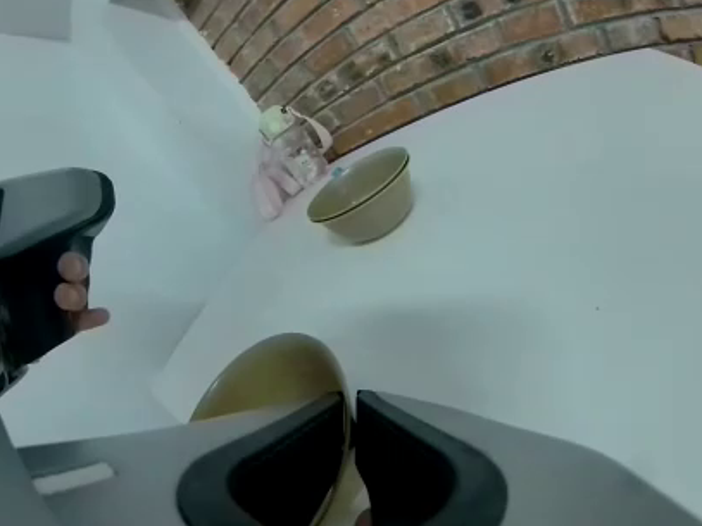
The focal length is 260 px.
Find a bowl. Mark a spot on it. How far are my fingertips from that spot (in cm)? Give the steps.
Where the fingertips would meet: at (338, 389), depth ≈ 10.7 cm
Bowl: at (368, 199), depth ≈ 20.8 cm
Forward = object depth − fingertip depth = 20.8 − 10.7 = 10.1 cm
Right of the fingertips ≈ 1.8 cm
Down from the fingertips ≈ -10.9 cm
Distance = √(forward² + right² + down²) = √(10.1² + 1.8² + (-10.9)²) = 15.0 cm
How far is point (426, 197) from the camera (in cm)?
26.7
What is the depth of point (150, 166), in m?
0.40
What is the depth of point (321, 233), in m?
0.35
